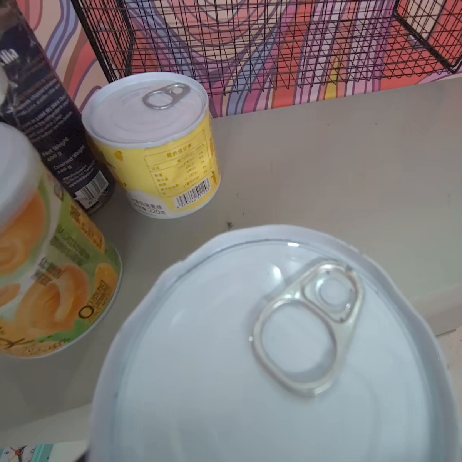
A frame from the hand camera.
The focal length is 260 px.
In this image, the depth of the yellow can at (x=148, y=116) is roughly 159 millimetres.
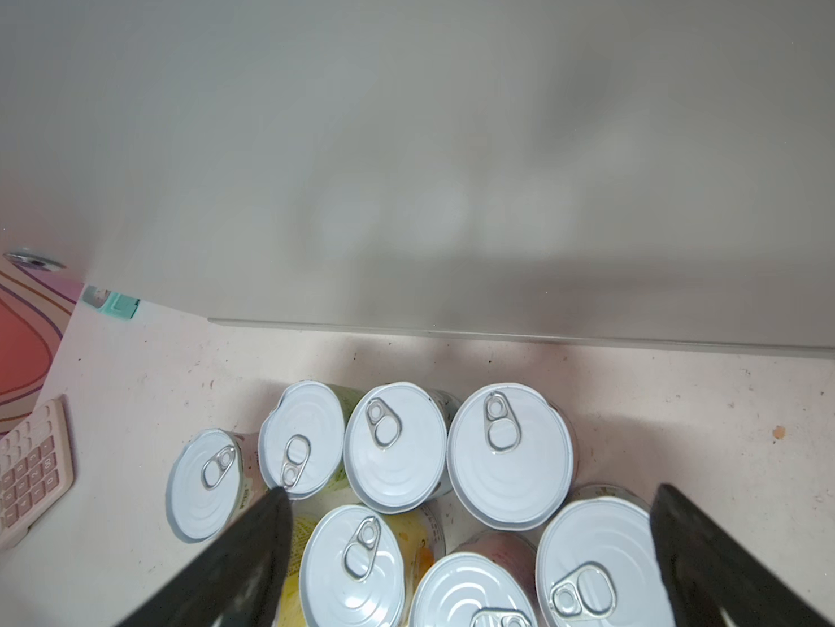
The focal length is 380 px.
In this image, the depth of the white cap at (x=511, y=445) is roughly 223 millimetres.
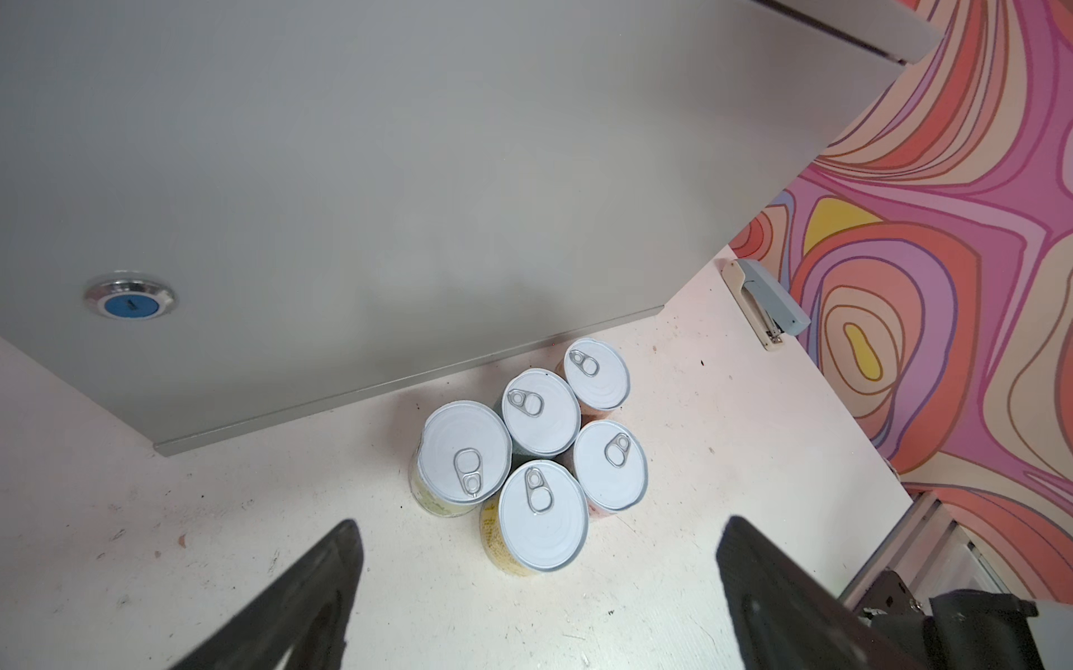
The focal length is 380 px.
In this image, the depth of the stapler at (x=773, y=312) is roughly 589 millimetres.
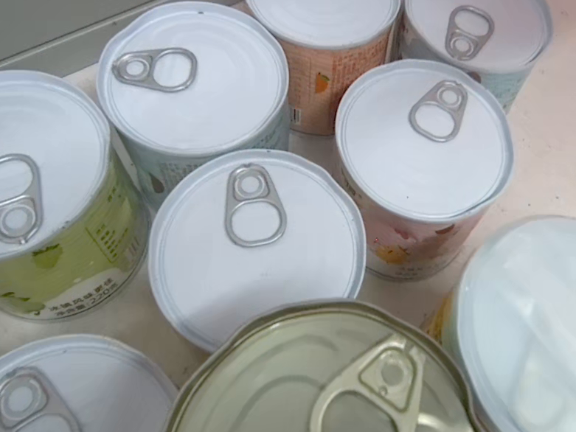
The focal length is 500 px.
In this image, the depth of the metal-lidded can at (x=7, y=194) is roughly 170 millimetres.
